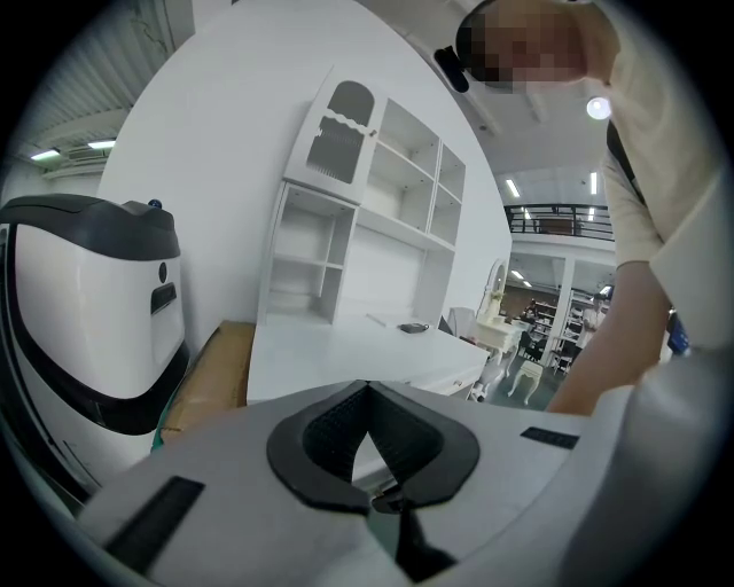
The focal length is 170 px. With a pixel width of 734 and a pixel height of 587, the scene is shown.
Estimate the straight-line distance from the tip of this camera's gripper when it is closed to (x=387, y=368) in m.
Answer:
0.405

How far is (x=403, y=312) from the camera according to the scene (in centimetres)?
120.5

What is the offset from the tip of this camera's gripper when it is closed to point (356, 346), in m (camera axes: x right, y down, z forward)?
(-0.048, 0.131, 0.469)

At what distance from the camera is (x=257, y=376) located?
0.306 m

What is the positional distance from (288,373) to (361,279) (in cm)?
71.8

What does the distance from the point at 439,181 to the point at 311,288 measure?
1.159 meters

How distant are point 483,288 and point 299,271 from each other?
202.3 cm

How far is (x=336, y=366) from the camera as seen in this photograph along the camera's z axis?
432 millimetres

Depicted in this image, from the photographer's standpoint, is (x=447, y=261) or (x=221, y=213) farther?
(x=447, y=261)

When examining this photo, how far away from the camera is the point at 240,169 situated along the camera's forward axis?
0.566 meters

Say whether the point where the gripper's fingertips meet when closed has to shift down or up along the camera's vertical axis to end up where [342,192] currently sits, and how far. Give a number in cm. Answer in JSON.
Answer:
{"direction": "up", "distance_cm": 43.1}

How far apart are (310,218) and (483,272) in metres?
1.911

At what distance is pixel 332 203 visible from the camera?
61.7 centimetres

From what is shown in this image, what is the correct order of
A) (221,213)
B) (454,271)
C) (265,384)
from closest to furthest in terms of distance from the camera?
(265,384) → (221,213) → (454,271)

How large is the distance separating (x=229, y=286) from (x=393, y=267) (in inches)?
36.11

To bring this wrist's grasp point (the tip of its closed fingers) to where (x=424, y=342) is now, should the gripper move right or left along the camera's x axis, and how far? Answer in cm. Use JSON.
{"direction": "right", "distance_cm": 26.5}

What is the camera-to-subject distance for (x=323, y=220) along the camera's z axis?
2.680 ft

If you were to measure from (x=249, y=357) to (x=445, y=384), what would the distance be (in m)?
0.688

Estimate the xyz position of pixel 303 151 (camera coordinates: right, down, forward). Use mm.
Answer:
(-223, -493, 480)

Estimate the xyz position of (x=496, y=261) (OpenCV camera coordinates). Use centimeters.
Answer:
(166.9, -41.1, 192.8)

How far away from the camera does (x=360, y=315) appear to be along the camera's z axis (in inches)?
39.61

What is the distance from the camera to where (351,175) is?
58.6 centimetres

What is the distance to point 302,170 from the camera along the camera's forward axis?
49.6 cm

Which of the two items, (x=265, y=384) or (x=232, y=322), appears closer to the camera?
(x=265, y=384)

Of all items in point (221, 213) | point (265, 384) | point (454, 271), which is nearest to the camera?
point (265, 384)

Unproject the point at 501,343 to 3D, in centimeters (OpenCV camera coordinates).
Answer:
(140.3, 52.4, 150.6)
